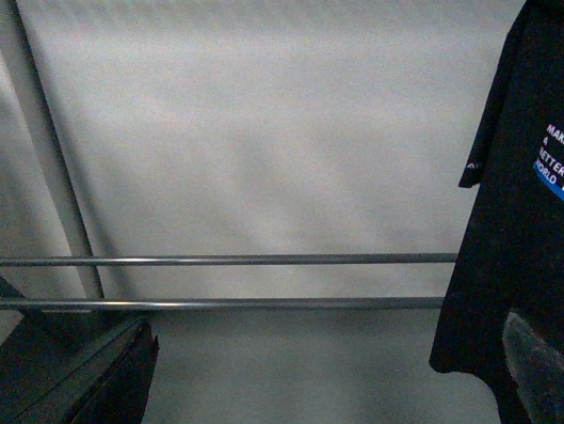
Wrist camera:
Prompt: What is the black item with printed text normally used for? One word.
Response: Wearing

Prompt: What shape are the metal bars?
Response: They are long and straight.

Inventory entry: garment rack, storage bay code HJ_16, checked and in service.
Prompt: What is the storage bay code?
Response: HJ_16

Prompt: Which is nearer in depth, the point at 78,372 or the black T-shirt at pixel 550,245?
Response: point at 78,372

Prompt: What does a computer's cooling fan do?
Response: It moves air to carry heat away from the computer's parts.

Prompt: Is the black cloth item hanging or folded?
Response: It is hanging.

